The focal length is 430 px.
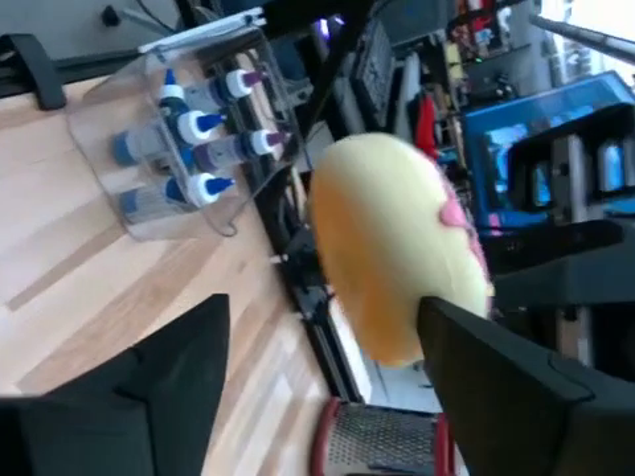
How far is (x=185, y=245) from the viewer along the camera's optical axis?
1.599ft

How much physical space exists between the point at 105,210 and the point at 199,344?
1.187ft

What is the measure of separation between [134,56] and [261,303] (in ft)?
1.17

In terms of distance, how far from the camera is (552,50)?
410.9cm

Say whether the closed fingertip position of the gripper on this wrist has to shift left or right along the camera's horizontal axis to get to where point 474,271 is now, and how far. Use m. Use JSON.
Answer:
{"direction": "right", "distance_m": 0.037}

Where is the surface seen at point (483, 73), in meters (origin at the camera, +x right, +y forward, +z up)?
(1.571, 4.201, 1.570)

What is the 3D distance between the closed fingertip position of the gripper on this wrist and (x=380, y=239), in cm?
2.3

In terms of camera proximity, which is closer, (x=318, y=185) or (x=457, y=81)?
(x=318, y=185)

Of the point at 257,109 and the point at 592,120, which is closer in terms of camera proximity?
the point at 592,120

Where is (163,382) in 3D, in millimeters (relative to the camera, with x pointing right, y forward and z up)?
(-23, 62, -22)

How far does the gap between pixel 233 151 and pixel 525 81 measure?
14.513ft

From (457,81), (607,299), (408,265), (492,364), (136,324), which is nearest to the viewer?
(492,364)

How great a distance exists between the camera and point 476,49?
4.18m

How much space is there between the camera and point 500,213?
1.07 metres

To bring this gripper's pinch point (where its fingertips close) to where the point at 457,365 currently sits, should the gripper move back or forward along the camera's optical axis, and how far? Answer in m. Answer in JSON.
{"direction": "back", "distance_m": 0.020}

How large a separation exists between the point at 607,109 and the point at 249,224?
488mm

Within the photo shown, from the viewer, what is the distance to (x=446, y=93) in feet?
12.61

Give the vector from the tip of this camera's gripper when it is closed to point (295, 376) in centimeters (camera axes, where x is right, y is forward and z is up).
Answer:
(-3.9, 56.8, -20.1)

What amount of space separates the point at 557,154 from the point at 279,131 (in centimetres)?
41.0

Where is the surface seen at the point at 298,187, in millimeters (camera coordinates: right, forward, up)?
(-37, 783, 93)

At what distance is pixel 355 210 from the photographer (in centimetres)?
11.6

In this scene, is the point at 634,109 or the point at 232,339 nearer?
the point at 634,109

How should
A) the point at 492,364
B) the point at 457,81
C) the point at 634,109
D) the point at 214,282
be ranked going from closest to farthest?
the point at 492,364 < the point at 634,109 < the point at 214,282 < the point at 457,81

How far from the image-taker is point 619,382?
67mm

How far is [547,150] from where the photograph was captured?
207 millimetres

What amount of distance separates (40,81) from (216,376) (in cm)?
36.0

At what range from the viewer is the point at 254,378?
1.879ft
